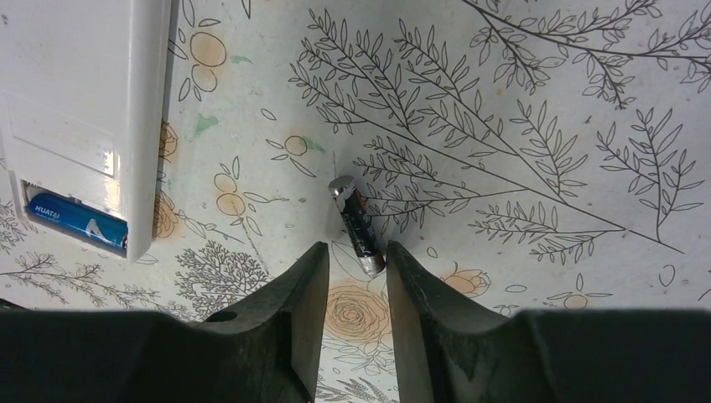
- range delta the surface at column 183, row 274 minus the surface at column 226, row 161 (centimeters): 4
